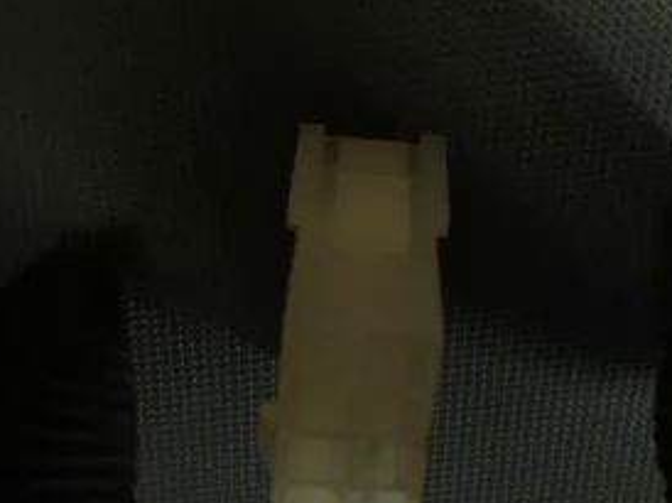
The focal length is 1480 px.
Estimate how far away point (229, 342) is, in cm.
13.5
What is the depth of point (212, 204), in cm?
12.8
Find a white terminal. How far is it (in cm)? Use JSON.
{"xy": [356, 357], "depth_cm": 10.7}
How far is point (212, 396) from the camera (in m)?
0.14
